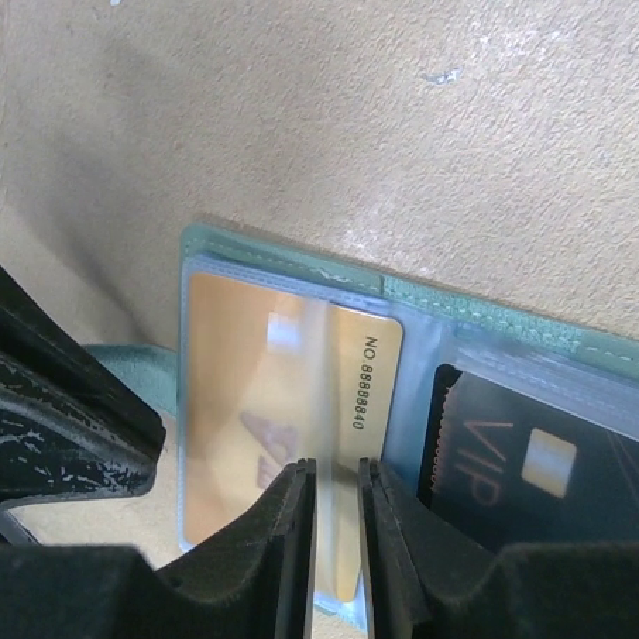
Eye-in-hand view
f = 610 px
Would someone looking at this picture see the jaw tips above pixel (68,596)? Yes.
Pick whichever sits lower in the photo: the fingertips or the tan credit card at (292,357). The fingertips.
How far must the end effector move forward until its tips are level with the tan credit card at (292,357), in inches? ~0.9 inches.
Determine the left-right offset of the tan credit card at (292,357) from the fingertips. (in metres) 0.010 metres to the left.
